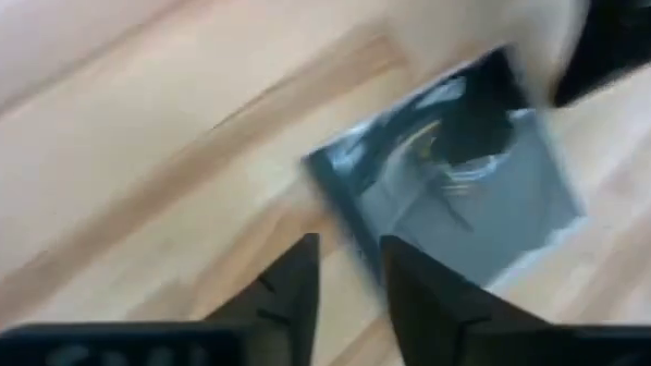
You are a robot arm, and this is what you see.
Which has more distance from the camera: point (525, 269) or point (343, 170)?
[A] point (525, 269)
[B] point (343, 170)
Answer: [A]
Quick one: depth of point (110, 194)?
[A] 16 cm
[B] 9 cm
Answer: [A]
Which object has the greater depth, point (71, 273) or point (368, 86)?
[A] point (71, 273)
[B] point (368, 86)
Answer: [B]
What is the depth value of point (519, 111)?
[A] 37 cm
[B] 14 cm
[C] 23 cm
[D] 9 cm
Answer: [C]
